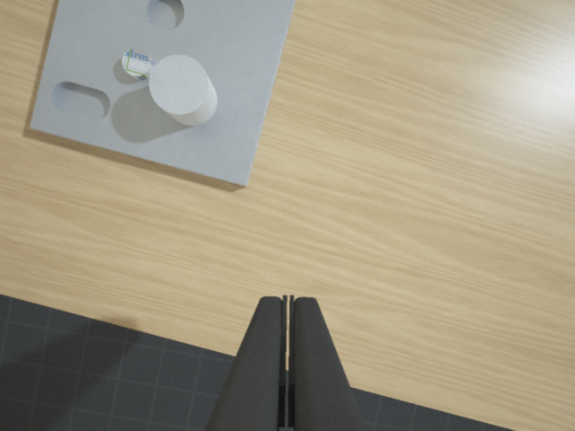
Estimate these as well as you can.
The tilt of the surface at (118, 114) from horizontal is 0°.
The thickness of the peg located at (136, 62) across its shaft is 0.012 metres.
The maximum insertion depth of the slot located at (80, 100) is 0.005 metres.
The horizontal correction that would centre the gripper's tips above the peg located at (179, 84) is 0.091 metres.
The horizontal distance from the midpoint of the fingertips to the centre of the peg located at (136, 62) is 0.116 metres.
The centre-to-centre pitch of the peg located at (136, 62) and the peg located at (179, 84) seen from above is 0.028 metres.
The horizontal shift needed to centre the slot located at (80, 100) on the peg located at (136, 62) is 0.032 metres.
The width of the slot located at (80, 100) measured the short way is 0.014 metres.
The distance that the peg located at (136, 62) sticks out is 0.006 metres.
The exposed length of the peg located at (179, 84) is 0.025 metres.
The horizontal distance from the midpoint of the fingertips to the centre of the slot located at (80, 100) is 0.122 metres.
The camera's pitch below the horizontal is 86°.
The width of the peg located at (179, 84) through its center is 0.024 metres.
